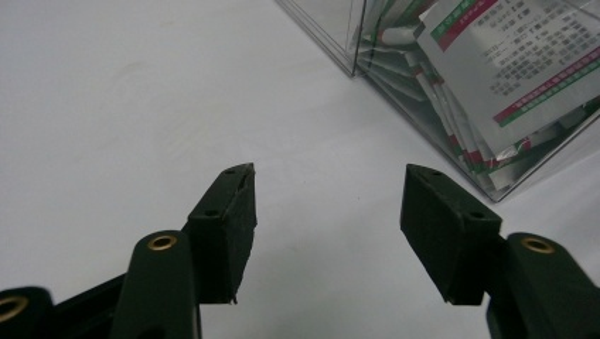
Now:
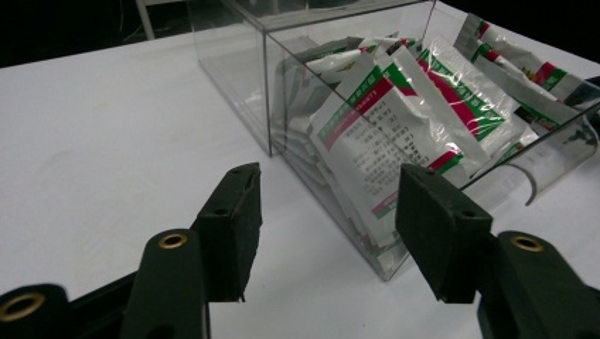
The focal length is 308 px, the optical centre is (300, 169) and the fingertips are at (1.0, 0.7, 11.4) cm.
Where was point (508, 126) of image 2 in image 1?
out of view
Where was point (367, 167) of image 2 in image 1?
[502, 59]
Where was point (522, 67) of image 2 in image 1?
out of view
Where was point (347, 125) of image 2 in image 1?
[482, 9]
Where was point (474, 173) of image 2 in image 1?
out of view
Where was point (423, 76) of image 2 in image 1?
out of view
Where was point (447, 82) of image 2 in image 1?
out of view
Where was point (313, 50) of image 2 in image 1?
out of view
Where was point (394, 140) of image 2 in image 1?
[545, 23]
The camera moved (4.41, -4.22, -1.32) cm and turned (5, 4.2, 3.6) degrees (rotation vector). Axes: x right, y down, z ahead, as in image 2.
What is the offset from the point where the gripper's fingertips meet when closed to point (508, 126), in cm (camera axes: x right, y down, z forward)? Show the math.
Match in image 1: out of view, so can't triangulate
Depth by eye ≈ 16.2 cm
Right of the camera ≈ 11.1 cm
Down from the camera ≈ -2.3 cm
Offset = (right, down, depth) − fingertips = (11.1, -2.3, 16.2) − (1.0, 0.7, 11.4) = (10.1, -3.0, 4.8) cm
Would closing now pinch that exact spot? no
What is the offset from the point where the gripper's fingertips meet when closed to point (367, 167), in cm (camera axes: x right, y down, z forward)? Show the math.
Match in image 1: (502, 59)
Lens distortion: small
Without the rotation = (502, 59) rotated by (-5, -4.2, -3.6) degrees = (460, 82)
Shift in x = 460 − 367 = 93 px
Pixels from centre = 460 − 300 = 160 px
Depth = (focal length × move right − pixels from centre × move ahead) ÷ shift = (308 × 4.41 − 160 × (-1.32)) ÷ 93 = (1358.28 − (-211.2)) ÷ 93 = 1569.48 ÷ 93 = 16.9 cm
Right of the camera = (x − centre x) × depth ÷ focal length = (367 − 300) × 16.9 ÷ 308 = 3.7 cm
Down from the camera = (y − centre y) × depth ÷ focal length = (167 − 169) × 16.9 ÷ 308 = -0.1 cm
Offset = (right, down, depth) − fingertips = (3.7, -0.1, 16.9) − (1.0, 0.7, 11.4) = (2.7, -0.8, 5.5) cm
Would closing now pinch that exact spot? no
